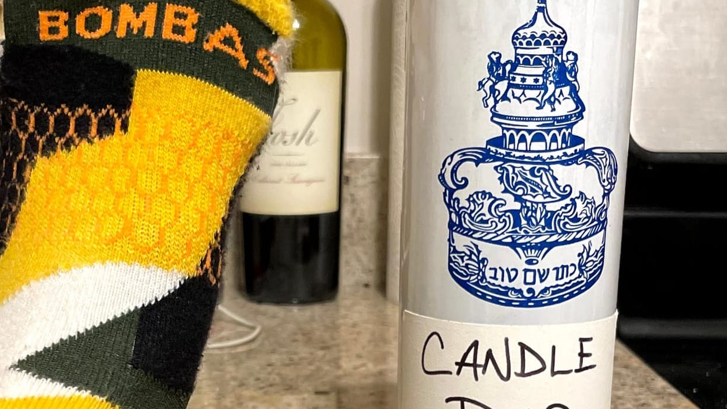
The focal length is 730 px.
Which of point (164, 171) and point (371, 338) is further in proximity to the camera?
point (371, 338)

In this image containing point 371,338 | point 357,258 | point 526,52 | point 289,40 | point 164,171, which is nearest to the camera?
point 526,52

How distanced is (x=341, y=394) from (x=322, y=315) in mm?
164

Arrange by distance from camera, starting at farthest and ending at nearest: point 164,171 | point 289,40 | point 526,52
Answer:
point 289,40, point 164,171, point 526,52

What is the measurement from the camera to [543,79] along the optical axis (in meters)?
0.27

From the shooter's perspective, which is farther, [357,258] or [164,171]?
[357,258]

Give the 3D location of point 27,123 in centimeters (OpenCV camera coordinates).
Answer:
(-19, -5, 40)

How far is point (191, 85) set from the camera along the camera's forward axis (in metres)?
0.40

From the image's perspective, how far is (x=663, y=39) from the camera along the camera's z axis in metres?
0.58

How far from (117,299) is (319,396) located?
0.17 meters

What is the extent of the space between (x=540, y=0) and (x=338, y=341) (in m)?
0.36

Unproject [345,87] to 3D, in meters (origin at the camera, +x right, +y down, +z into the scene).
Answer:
(-0.02, -0.11, 0.66)

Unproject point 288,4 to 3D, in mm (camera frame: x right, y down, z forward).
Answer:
(-45, -119, 429)

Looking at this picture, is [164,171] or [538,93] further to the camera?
[164,171]

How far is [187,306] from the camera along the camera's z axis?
0.36 metres

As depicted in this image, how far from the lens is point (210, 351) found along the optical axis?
54cm

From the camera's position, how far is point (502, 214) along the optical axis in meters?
0.28

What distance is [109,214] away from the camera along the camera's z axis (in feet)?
1.16

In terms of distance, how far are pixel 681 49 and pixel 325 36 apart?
278mm

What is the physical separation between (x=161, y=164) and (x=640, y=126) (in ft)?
1.21

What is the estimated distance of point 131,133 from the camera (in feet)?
1.25

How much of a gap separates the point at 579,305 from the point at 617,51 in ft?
0.32

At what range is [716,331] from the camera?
592 millimetres
